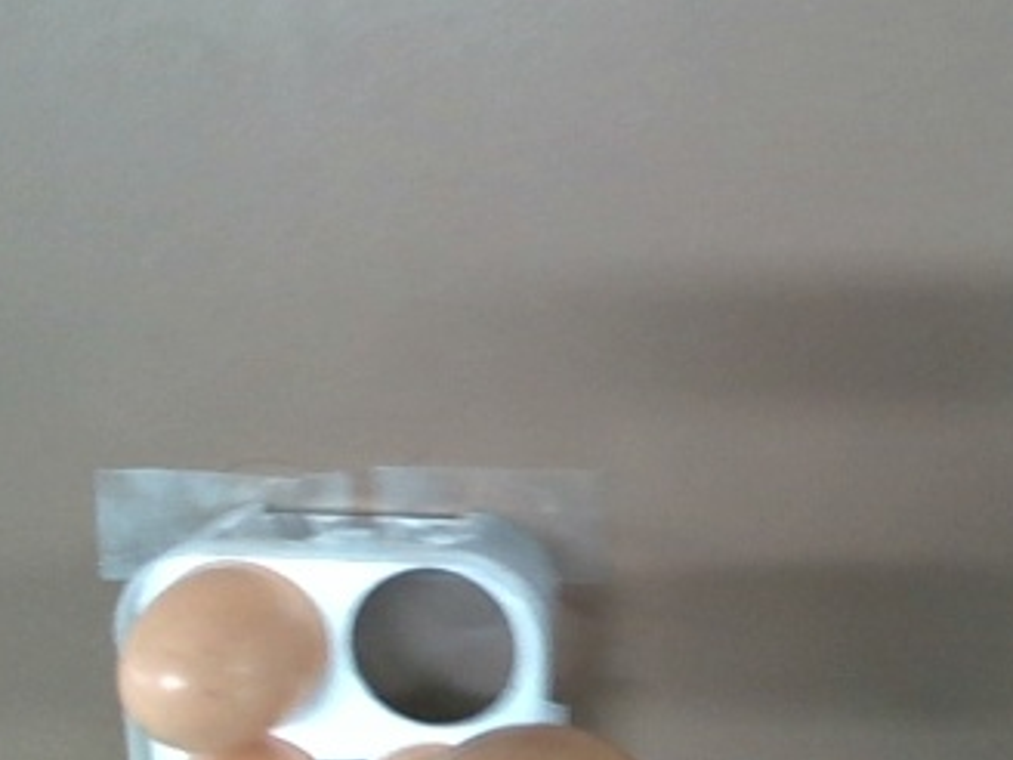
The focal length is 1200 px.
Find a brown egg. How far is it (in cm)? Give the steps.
Pixel: (223, 656)
Edges: (149, 732), (295, 586)
Apparent span = √((295 − 149)² + (732 − 586)²) = 206 px
Physical span ≈ 4.0 cm
Depth = focal length × physical span / apparent span = 1200 × 4.0 / 206 = 23.3 cm
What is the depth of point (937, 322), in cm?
28.1
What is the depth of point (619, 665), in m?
0.305
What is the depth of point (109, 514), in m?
0.305
